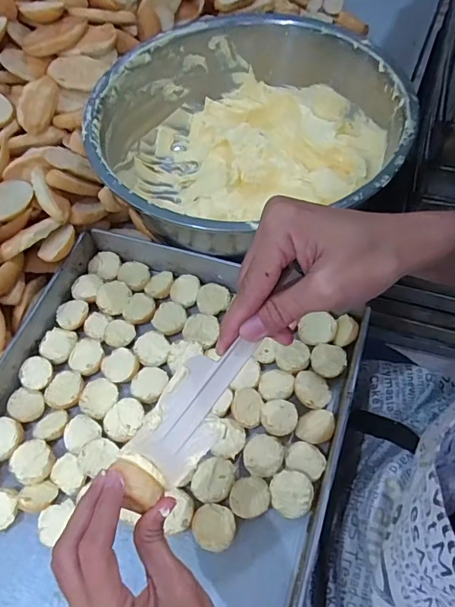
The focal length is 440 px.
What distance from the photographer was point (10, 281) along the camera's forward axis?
0.504 m

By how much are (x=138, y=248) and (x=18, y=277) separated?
0.146m

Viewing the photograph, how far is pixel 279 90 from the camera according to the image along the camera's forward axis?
68.6cm

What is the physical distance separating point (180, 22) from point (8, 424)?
0.659 m

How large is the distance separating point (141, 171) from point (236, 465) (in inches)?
17.13

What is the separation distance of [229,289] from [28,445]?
0.932 ft

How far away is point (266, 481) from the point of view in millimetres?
433

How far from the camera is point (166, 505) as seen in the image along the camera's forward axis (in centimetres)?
27.5

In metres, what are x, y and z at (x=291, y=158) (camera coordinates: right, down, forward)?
(0.091, -0.206, 0.636)

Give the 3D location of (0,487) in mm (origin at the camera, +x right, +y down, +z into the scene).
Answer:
(-237, 192, 446)

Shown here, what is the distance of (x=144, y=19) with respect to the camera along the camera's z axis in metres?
0.680

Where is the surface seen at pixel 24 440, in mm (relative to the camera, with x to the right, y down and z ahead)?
(-219, 148, 464)

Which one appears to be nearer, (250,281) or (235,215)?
(250,281)

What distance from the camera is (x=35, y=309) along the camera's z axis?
0.509 metres

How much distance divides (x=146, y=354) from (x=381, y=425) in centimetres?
26.4

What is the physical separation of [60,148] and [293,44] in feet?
1.179

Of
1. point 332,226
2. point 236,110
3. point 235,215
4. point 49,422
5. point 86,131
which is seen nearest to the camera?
point 332,226

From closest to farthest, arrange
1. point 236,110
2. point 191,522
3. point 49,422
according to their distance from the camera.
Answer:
point 191,522, point 49,422, point 236,110

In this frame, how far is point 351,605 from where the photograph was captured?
1.162 feet

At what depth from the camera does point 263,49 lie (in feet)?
2.144

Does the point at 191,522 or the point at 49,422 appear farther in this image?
the point at 49,422

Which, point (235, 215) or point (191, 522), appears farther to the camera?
point (235, 215)

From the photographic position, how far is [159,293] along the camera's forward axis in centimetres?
54.9
